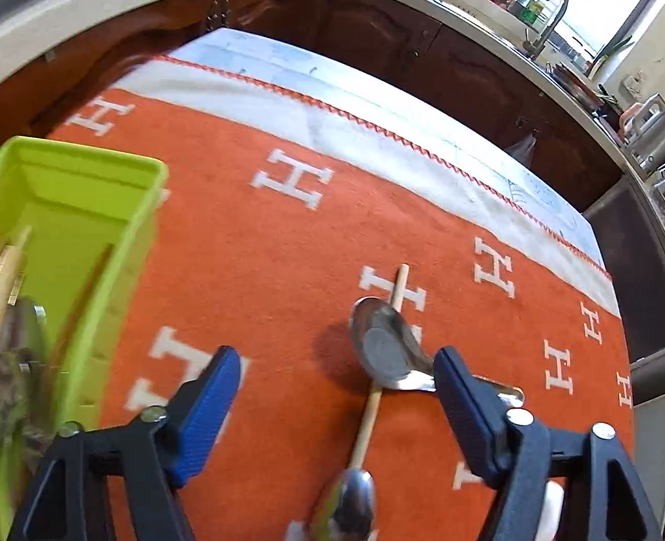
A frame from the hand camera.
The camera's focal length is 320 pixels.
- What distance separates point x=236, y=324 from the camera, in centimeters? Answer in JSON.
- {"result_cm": 15.1}
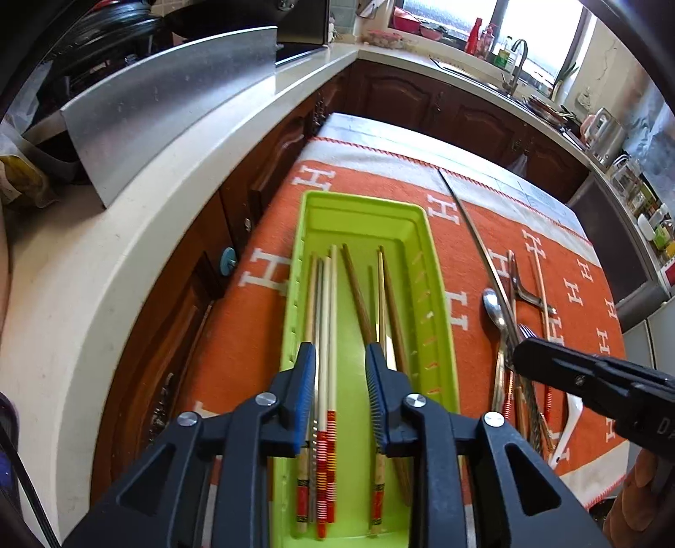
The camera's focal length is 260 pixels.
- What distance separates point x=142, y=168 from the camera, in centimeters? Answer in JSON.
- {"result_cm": 15.1}
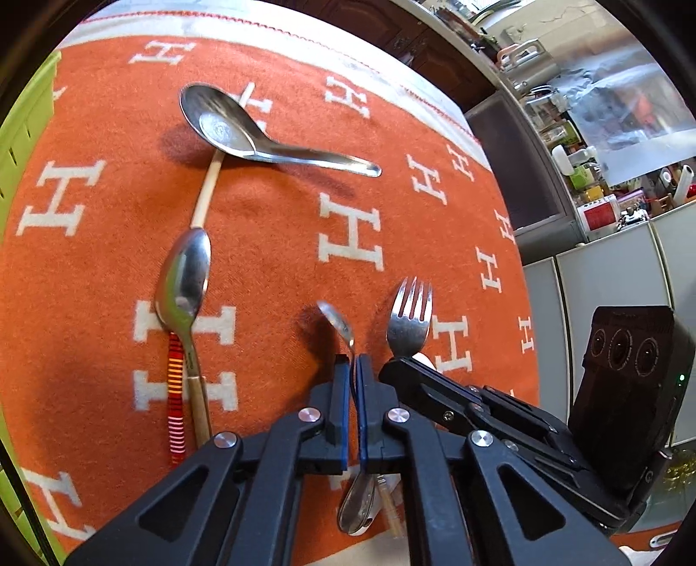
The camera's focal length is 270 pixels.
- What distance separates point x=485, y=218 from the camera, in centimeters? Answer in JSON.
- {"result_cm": 28.4}
